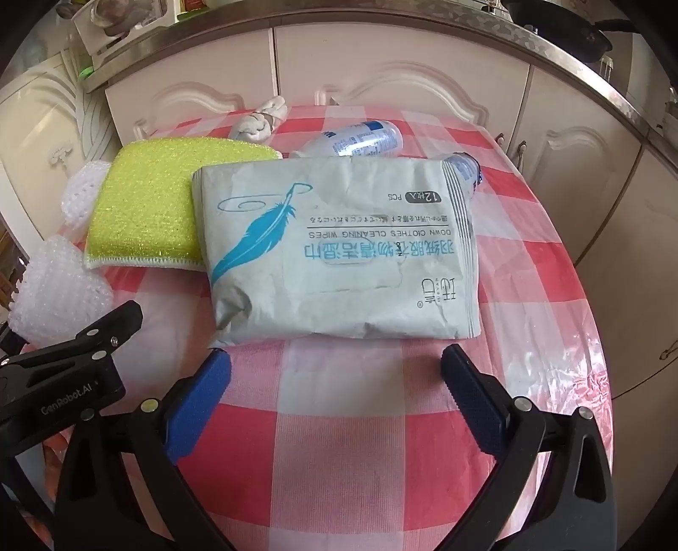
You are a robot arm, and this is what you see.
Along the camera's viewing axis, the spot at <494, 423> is 0.06 m out.
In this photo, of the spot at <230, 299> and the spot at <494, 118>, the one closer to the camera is the spot at <230, 299>.
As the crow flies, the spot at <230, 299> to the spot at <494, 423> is 0.11 m.
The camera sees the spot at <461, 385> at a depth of 0.09 m.
